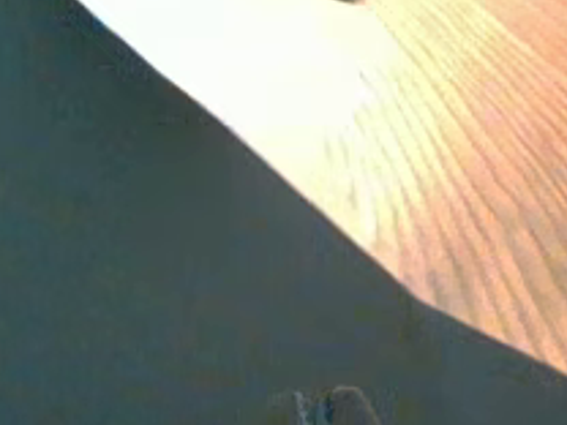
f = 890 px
Q: How far is the spot at <541, 140> from me, looking through this camera?
A: 40.7 cm.
Q: What's the straight distance from the spot at <527, 197> over to the spot at <380, 178>?
A: 14.3 cm.
Q: Can you tell me whether the spot at <527, 197> or the spot at <440, 47> is closer to the camera?
A: The spot at <527, 197>.
Q: Estimate depth: the spot at <423, 88>.
A: 52.9 cm.
Q: I'd like the distance from the camera to the spot at <527, 388>.
A: 29.1 cm.
Q: quick q: the spot at <380, 178> under 70 cm from the cam? Reply YES or NO.
A: YES.
